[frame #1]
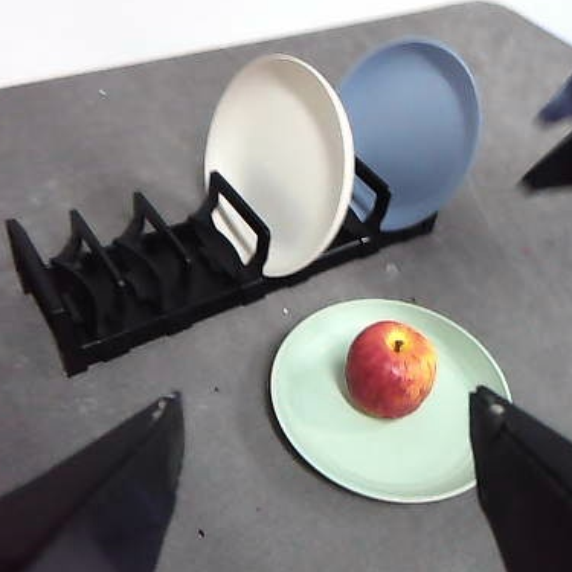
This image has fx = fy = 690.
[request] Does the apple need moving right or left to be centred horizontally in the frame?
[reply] left
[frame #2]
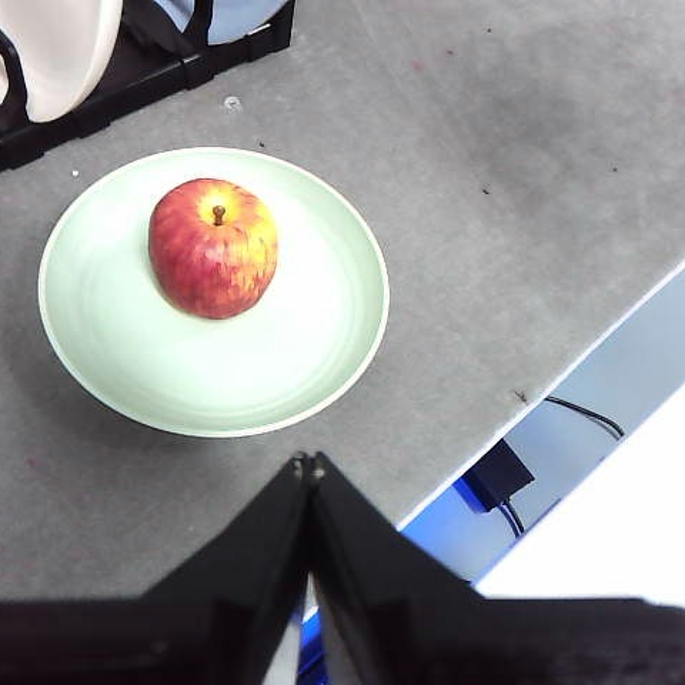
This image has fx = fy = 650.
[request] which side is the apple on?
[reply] left
